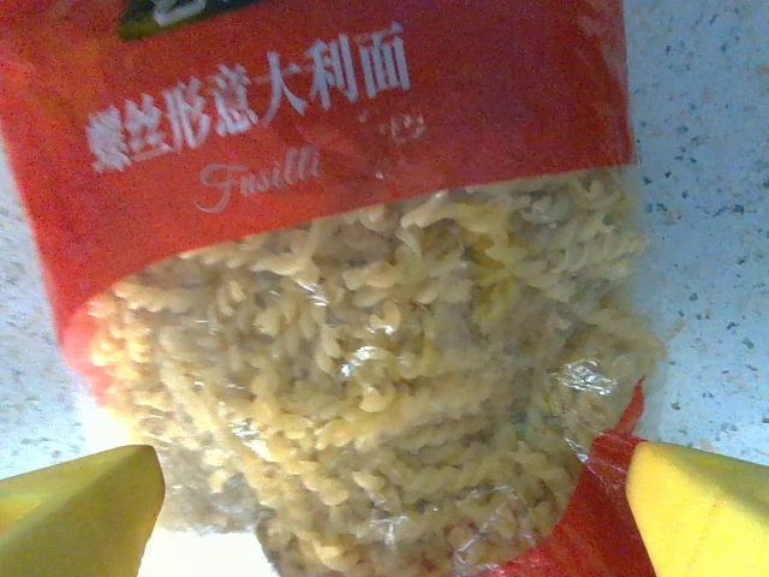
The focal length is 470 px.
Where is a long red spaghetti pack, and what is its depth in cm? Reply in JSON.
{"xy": [340, 237], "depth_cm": 10.1}
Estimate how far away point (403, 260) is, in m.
0.101
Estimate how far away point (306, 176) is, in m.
0.098
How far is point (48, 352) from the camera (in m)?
0.165
